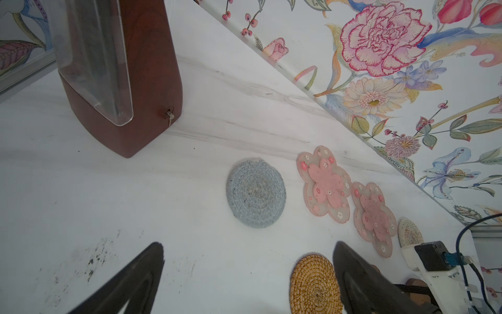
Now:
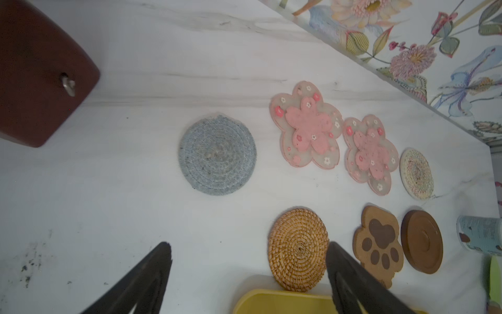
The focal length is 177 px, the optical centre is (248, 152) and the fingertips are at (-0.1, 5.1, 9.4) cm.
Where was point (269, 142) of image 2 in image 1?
[296, 189]
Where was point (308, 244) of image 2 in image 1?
[324, 292]
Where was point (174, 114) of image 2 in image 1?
[227, 152]
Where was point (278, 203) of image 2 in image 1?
[301, 246]
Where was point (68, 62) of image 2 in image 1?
[175, 103]
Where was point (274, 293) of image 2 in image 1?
out of view
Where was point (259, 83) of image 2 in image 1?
[290, 141]
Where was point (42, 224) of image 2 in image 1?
[115, 223]
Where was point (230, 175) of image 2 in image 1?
[265, 211]
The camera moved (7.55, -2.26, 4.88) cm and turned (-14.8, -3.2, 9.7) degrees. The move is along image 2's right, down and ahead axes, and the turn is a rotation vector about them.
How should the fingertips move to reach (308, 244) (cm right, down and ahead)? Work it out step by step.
Same point in image 1: (324, 292)
Lens distortion: small
Without the rotation = (324, 292) rotated by (14.8, 3.2, -9.7) degrees = (341, 219)
Shift in x = 341 - 308 = 33 px
Pixels from centre = 341 - 248 = 93 px
Depth = (focal length · move right - pixels from centre · move ahead) / shift = (177 · 7.55 - 93 · 4.88) / 33 = (1336.35 - 453.84) / 33 = 882.51 / 33 = 26.7 cm
Right of the camera ≈ 9.1 cm
Down from the camera ≈ 13.1 cm
From the fingertips = (right, down, depth) - fingertips = (9.1, 13.1, 26.7) - (-0.1, 5.1, 9.4) = (9.2, 8.0, 17.3) cm
If I closed now, would that point be between the fingertips? no
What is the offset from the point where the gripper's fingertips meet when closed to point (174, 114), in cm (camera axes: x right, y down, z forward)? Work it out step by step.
Same point in image 1: (227, 152)
Lens distortion: small
Without the rotation = (227, 152) rotated by (14.8, 3.2, -9.7) degrees = (233, 108)
Shift in x = 233 - 174 = 59 px
Pixels from centre = 233 - 248 = -15 px
Depth = (focal length · move right - pixels from centre · move ahead) / shift = (177 · 7.55 - (-15) · 4.88) / 59 = (1336.35 - (-73.2)) / 59 = 1409.55 / 59 = 23.9 cm
Right of the camera ≈ -10.1 cm
Down from the camera ≈ -4.9 cm
From the fingertips = (right, down, depth) - fingertips = (-10.1, -4.9, 23.9) - (-0.1, 5.1, 9.4) = (-10.0, -10.0, 14.5) cm
If I closed now, would that point be between the fingertips? no
